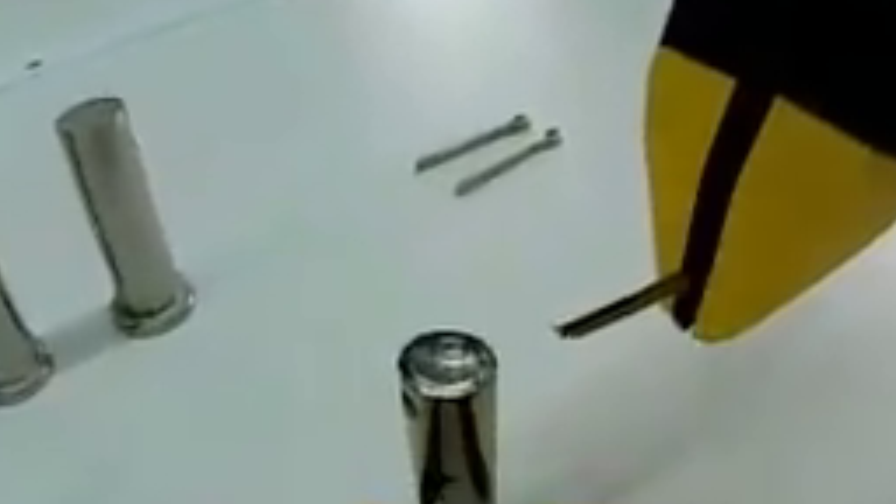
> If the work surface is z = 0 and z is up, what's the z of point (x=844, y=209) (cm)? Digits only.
7.8
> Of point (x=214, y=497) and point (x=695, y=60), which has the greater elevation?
point (x=695, y=60)
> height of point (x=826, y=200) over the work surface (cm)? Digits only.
7.8
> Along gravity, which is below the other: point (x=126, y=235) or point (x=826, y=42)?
point (x=126, y=235)
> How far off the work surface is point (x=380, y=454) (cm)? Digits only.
0.0
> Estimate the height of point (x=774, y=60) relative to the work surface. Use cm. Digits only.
9.2
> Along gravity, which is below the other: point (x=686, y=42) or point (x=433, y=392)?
point (x=433, y=392)
